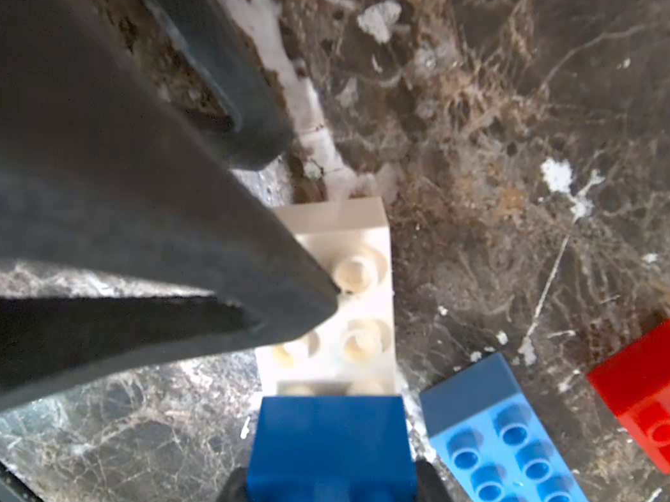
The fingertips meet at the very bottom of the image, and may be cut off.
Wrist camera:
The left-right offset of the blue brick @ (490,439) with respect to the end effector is 1.9in right.
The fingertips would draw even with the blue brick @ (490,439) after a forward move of 1.2in.
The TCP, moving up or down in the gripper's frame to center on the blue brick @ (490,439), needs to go 0.8in down.
